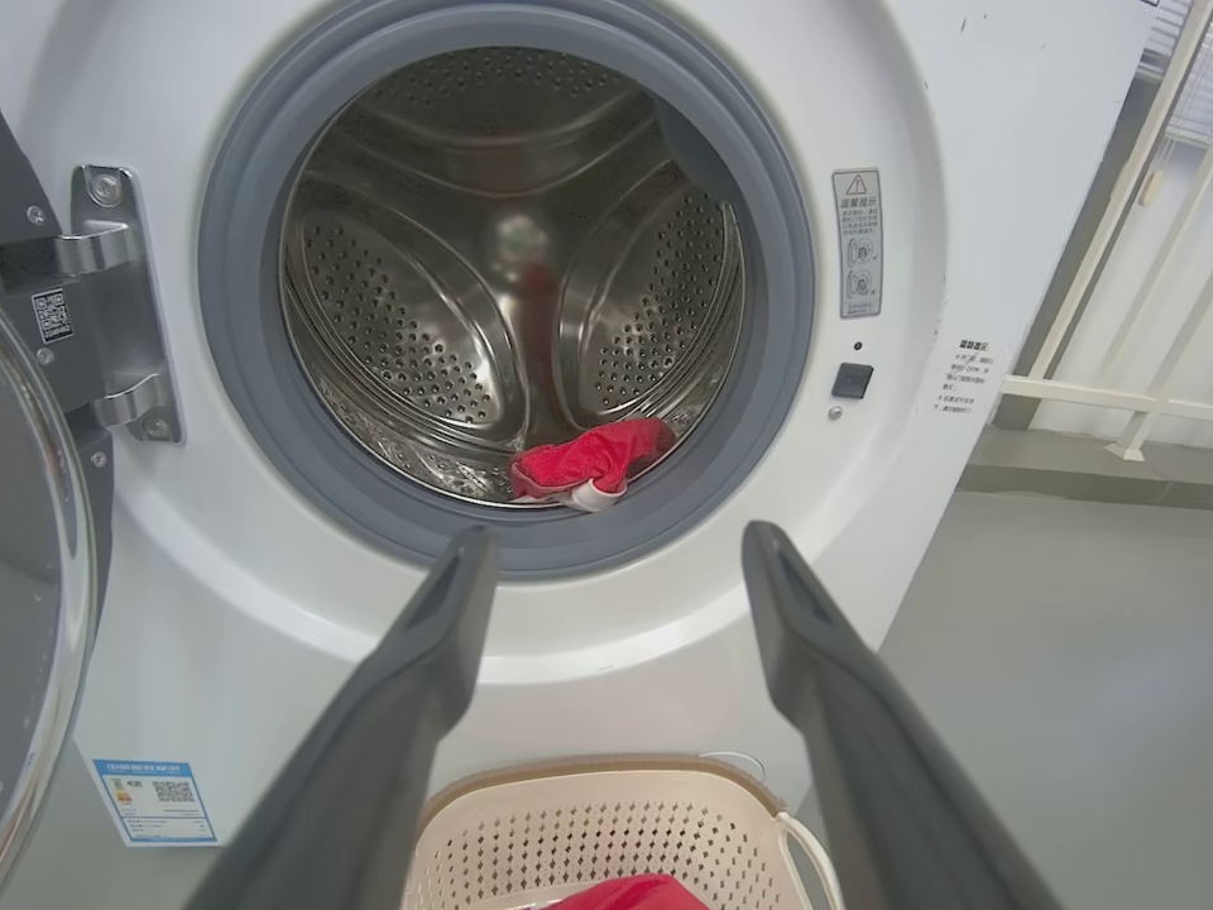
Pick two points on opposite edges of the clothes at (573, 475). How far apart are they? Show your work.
True size ≈ 13.5 cm
Endpoints: (515, 495), (675, 442)
Apparent size = sqrt((675 - 515)^2 + (495 - 442)^2) = 169 px
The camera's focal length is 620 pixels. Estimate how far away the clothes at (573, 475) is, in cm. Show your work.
Distance = focal length * true size / apparent size = 620 * 13.5 / 169 = 49.5 cm
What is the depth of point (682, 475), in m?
0.43
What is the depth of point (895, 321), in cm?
37.7
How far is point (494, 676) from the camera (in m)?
0.45
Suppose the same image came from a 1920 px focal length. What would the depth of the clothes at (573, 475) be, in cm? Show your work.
Distance = focal length * true size / apparent size = 1920 * 13.5 / 169 = 153.4 cm
